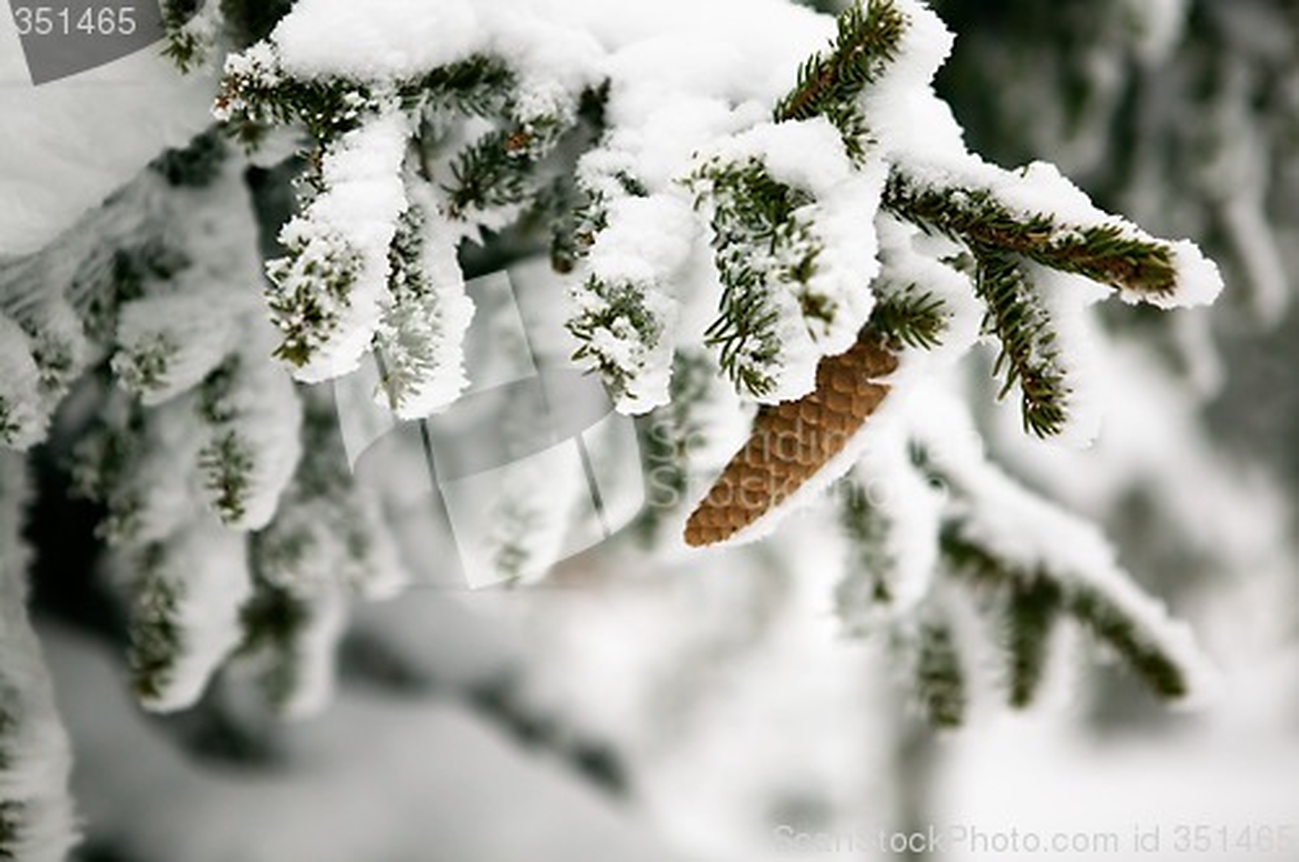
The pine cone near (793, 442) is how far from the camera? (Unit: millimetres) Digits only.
650
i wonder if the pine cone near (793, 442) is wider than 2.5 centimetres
Yes
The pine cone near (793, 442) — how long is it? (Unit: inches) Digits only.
4.7
